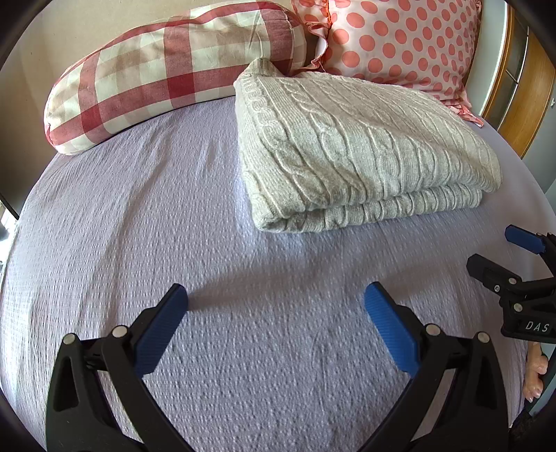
Determine whether the red checked bolster pillow at pixel (167, 73) is located at a distance greater than 5.3 inches from the camera. Return a boolean.
True

